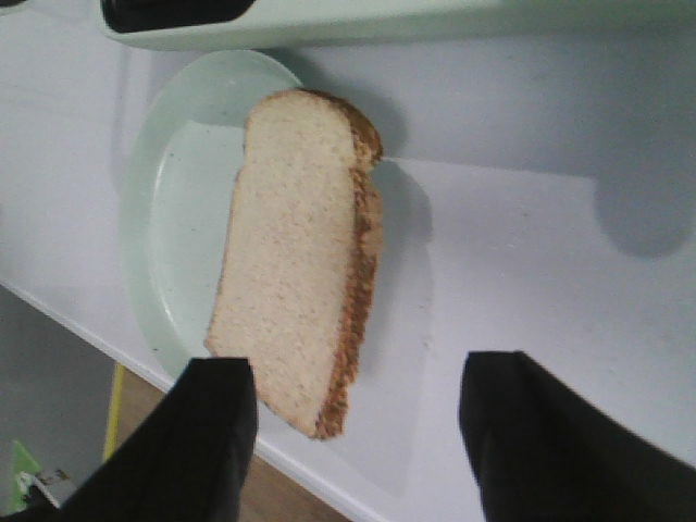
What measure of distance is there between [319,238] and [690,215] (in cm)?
13.2

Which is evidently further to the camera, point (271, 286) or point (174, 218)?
point (174, 218)

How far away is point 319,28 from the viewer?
0.201m

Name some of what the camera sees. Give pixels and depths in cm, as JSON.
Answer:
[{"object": "bread", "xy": [299, 261], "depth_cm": 23.1}]

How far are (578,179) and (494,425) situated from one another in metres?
0.135

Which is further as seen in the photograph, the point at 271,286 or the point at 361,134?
the point at 271,286

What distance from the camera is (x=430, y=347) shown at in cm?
23.0

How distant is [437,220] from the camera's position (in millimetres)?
229

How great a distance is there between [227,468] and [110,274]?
341mm

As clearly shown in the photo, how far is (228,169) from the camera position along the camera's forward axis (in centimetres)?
30.9

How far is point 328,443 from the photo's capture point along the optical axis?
26.3 centimetres

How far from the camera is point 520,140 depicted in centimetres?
21.0

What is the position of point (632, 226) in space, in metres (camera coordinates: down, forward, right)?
(-0.007, 0.185, 0.098)

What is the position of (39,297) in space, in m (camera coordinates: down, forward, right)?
(0.043, 0.470, -0.266)

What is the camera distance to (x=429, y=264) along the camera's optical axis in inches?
9.09

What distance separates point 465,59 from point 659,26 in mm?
70

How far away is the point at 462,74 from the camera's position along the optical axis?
0.225 m

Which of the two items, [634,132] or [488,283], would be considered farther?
[488,283]
